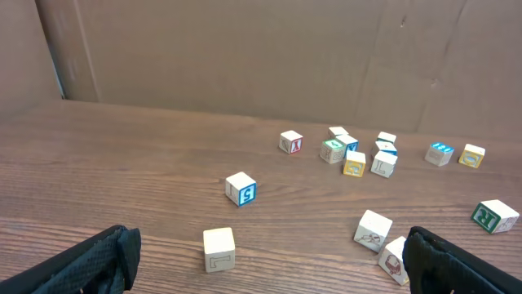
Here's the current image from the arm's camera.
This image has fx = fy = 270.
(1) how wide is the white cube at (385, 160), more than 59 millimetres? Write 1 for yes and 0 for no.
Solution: 0
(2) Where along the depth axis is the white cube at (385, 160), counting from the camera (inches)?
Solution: 17.0
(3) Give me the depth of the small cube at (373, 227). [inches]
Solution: 11.7
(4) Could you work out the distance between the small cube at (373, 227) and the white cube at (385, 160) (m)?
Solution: 0.168
